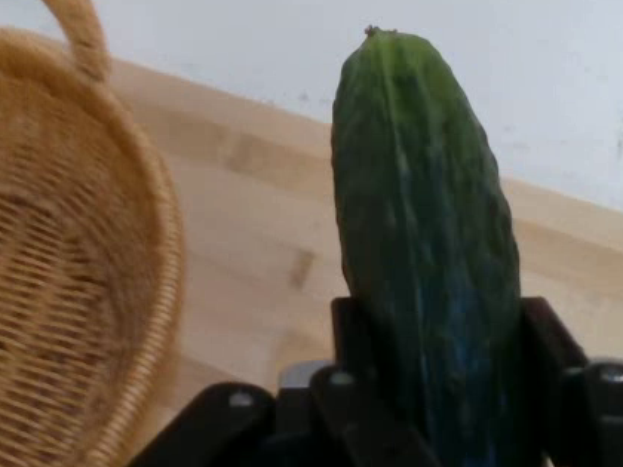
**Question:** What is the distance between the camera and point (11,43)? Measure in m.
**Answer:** Roughly 0.403 m.

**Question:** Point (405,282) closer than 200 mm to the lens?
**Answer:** Yes.

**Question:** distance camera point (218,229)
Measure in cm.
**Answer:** Roughly 43.8 cm.

